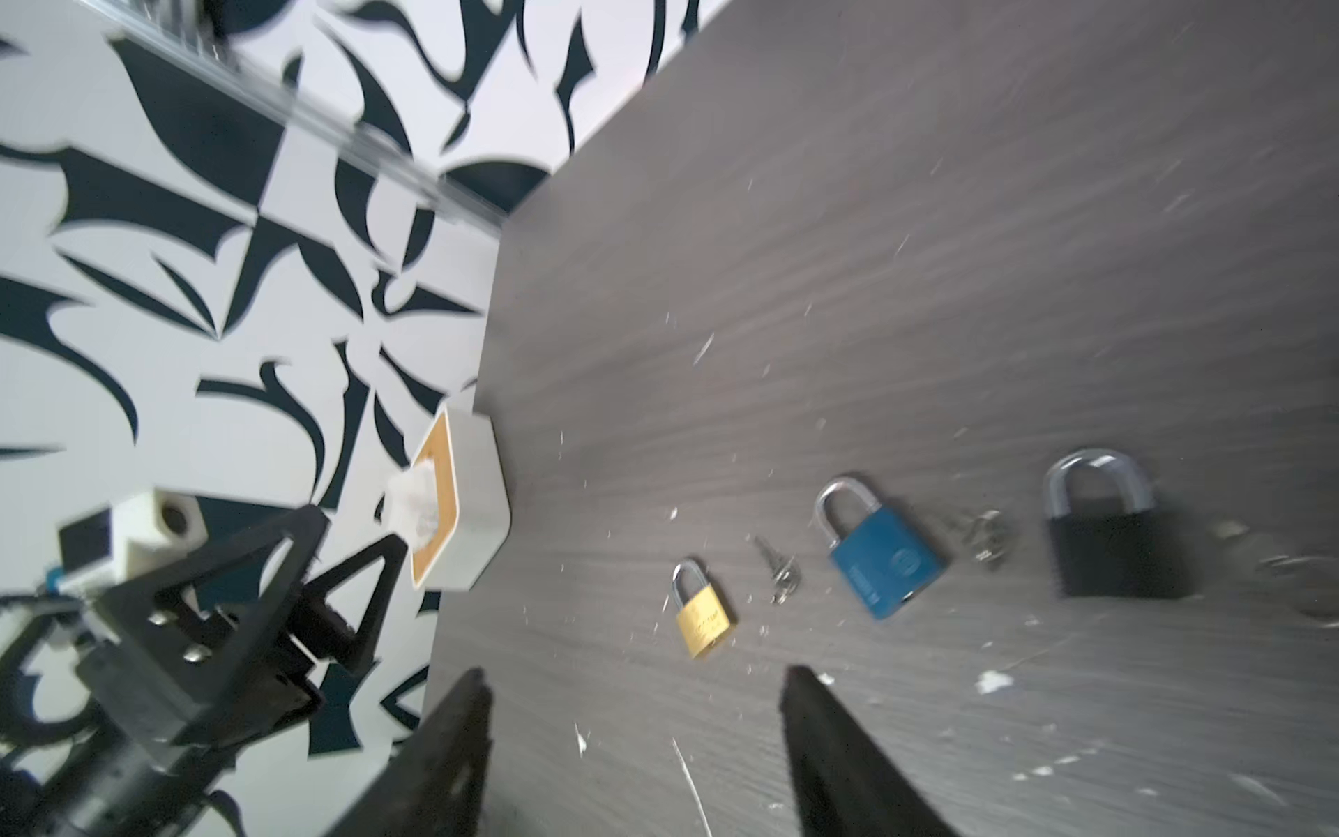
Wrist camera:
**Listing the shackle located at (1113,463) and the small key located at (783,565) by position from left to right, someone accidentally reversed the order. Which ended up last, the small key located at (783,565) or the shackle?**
The small key.

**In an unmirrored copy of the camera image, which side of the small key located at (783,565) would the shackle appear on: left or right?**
Right.

